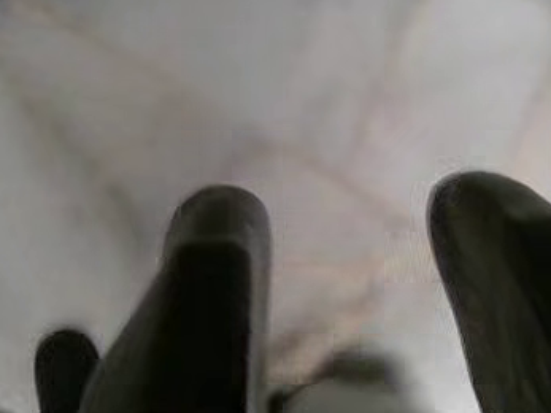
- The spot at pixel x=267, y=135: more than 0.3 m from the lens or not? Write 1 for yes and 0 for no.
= 1
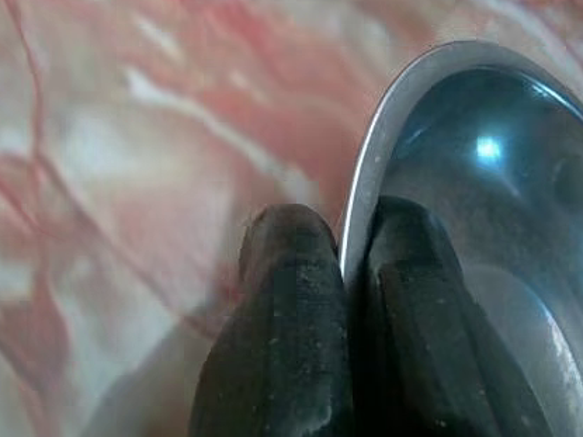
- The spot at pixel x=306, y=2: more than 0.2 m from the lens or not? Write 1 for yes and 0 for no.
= 1
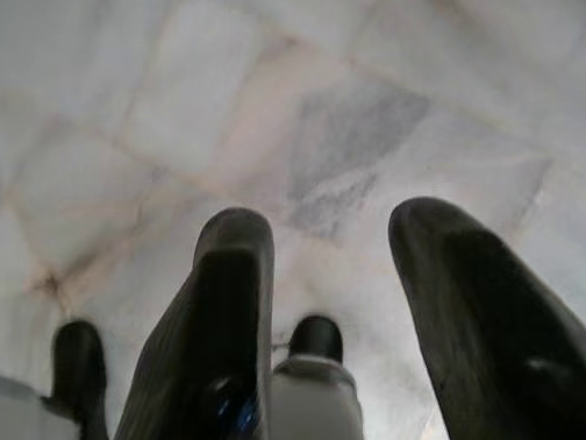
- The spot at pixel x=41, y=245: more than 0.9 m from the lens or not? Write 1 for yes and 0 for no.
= 0
